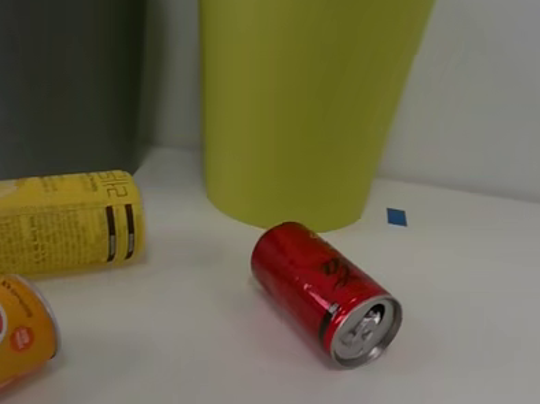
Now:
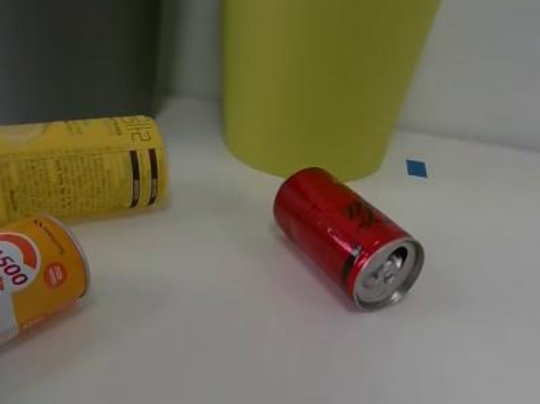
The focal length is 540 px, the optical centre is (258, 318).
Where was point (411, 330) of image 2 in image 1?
[391, 387]
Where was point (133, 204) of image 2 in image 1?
[110, 259]
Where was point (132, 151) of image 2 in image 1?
[108, 207]
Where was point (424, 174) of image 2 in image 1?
[404, 223]
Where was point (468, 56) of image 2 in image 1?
[444, 108]
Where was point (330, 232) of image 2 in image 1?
[307, 288]
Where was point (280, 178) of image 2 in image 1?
[259, 230]
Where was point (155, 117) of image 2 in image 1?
[135, 169]
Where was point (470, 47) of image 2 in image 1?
[446, 99]
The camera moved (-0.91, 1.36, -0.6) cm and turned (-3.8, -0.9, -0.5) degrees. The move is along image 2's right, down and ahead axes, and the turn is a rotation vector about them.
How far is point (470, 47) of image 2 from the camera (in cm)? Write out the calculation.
Match in image 1: (446, 99)
Lens distortion: small
Without the rotation = (446, 99) rotated by (3.8, 0.9, 0.5) degrees = (464, 56)
Disparity in y = 56 - 47 = 9 px, too small to triangulate
Depth by eye: about 54.0 cm
